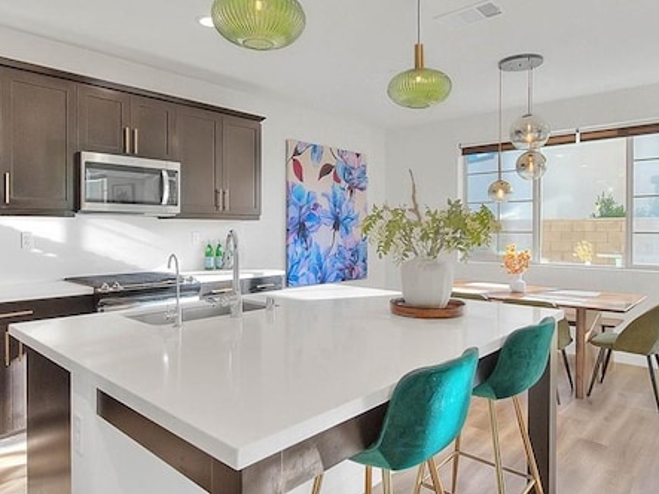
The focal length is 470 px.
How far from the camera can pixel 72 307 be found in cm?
277

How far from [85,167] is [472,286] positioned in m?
3.56

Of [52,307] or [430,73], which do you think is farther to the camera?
[52,307]

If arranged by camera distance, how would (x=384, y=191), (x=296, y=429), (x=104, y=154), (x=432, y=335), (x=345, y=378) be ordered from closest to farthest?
1. (x=296, y=429)
2. (x=345, y=378)
3. (x=432, y=335)
4. (x=104, y=154)
5. (x=384, y=191)

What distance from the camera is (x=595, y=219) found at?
503cm

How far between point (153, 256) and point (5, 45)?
1841 mm

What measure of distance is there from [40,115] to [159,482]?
249 centimetres

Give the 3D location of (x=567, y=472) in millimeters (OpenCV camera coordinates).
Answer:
(1242, 1186, 2674)

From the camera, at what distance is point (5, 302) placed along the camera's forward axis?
247cm

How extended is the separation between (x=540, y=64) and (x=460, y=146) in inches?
77.2

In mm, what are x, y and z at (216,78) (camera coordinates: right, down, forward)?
(-1006, -1494, 4015)

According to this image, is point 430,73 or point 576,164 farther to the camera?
point 576,164

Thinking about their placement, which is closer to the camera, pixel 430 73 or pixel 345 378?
pixel 345 378

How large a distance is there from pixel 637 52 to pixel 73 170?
4.19 metres

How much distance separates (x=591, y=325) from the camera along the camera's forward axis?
4.15 metres

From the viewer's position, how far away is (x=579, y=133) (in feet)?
16.5

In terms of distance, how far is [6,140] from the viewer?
106 inches

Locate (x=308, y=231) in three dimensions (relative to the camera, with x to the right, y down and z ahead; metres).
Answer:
(-0.25, -0.18, 5.18)

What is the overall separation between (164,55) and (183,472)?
3207mm

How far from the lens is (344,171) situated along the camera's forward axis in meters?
5.62

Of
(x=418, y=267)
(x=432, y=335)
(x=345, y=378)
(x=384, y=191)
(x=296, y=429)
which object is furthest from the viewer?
(x=384, y=191)

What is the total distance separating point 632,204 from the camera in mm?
4862

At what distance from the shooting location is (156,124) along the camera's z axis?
11.5 ft
